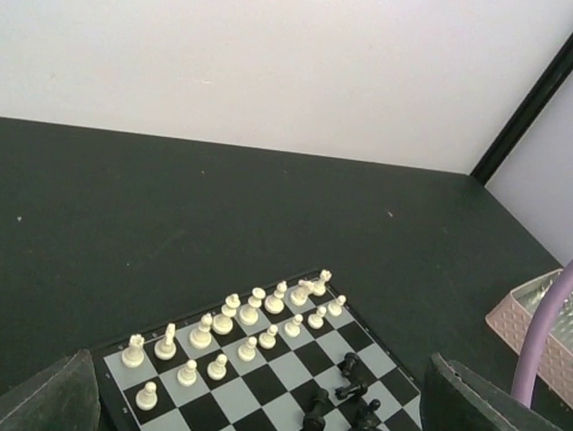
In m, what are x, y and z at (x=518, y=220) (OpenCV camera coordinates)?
(0.457, 0.010, 0.952)

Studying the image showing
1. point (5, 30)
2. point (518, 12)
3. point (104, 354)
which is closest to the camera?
point (104, 354)

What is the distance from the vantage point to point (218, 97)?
0.70 metres

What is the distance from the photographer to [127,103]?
2.168ft

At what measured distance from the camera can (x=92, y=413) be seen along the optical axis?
92 millimetres

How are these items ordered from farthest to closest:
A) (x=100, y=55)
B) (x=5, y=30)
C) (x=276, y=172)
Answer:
(x=276, y=172) > (x=100, y=55) > (x=5, y=30)

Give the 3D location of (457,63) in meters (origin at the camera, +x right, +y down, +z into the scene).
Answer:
(0.288, -0.258, 0.814)

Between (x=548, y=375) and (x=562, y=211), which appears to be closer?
(x=548, y=375)

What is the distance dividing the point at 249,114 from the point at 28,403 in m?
0.70

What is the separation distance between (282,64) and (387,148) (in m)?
0.29

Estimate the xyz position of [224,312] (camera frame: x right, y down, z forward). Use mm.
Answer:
(-55, 86, 415)

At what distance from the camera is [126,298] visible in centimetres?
43.9

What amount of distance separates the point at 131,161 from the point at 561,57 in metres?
0.78

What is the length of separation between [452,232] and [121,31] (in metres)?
0.57

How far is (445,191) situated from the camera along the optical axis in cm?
87.6

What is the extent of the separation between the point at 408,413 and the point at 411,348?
0.10 meters

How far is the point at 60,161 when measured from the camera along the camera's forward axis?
1.825 feet

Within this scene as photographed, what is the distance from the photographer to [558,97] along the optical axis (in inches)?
35.36

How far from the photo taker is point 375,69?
0.77m

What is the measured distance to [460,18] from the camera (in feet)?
2.48

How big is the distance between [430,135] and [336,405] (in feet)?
2.08

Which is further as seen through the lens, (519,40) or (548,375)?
(519,40)

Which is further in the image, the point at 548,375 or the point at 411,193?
the point at 411,193
